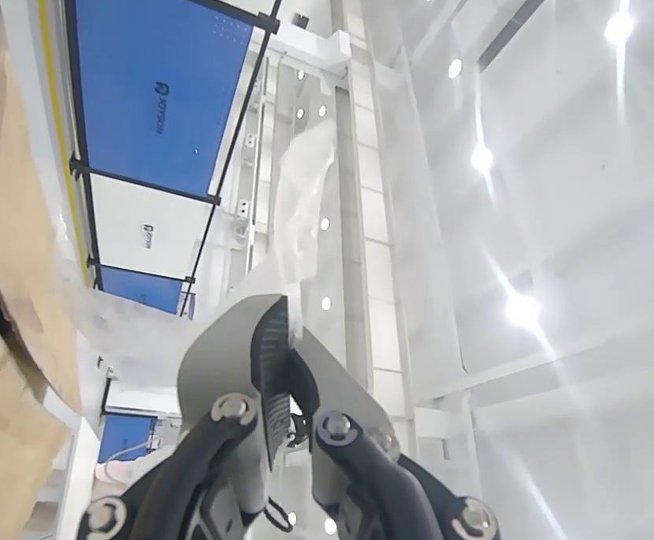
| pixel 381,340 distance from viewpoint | 6.28 meters |
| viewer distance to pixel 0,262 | 0.13 meters |
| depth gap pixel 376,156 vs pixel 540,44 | 2.23 meters |
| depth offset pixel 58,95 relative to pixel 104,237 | -1.20 meters |
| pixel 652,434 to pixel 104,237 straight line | 5.32 meters |
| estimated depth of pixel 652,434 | 3.31 meters |
